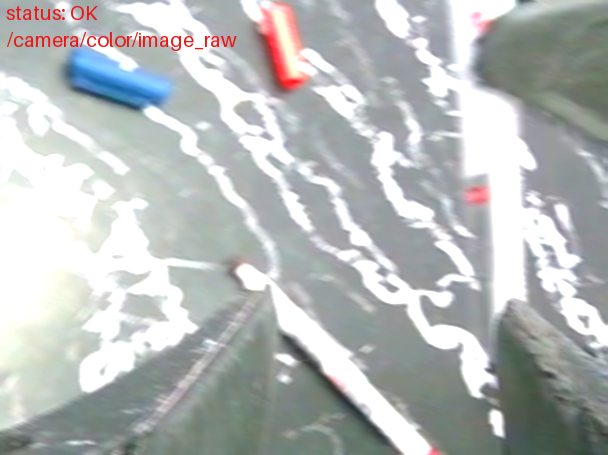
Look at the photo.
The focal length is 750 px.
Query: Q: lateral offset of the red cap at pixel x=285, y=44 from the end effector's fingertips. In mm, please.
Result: 54 mm to the left
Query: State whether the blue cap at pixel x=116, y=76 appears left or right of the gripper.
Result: Left
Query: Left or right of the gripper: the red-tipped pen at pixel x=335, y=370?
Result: Left
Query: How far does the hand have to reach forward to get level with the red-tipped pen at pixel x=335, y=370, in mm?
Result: 82 mm
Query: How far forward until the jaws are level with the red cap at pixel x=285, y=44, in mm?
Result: 234 mm
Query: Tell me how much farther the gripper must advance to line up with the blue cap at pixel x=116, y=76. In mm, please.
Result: 165 mm
